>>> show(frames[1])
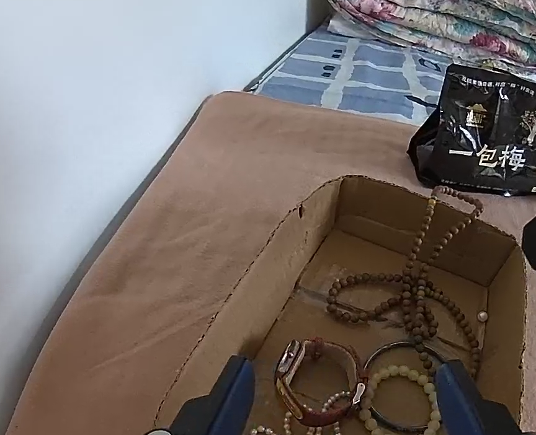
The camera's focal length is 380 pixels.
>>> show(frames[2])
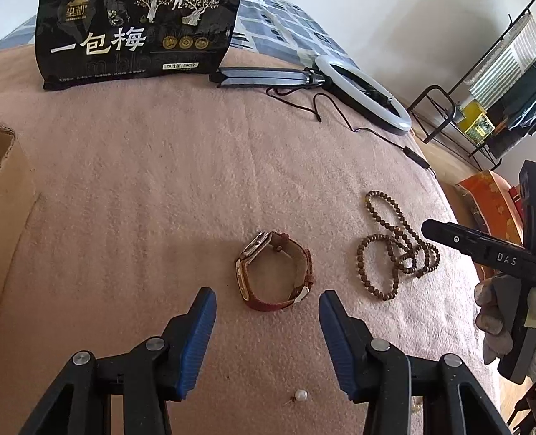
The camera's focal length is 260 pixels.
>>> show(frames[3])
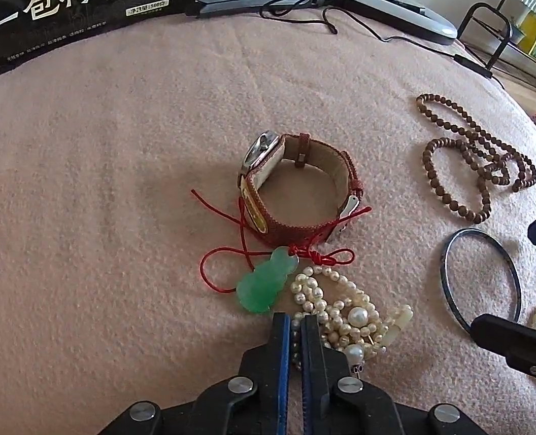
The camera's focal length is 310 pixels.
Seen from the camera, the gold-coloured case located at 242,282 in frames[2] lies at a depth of 16 cm.
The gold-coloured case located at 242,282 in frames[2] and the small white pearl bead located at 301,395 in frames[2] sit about 9 cm from each other.
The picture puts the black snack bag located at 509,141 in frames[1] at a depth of 38 cm.
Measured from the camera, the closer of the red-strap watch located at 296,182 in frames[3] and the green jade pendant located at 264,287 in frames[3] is the green jade pendant.
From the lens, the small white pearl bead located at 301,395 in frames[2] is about 15 cm away.
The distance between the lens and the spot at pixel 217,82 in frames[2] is 28 cm.
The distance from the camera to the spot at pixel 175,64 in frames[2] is 26 cm.
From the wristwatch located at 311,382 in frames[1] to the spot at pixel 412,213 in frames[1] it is 16 cm.
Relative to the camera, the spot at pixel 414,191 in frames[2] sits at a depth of 36 cm.
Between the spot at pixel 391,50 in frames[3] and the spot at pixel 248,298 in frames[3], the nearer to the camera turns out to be the spot at pixel 248,298 in frames[3].
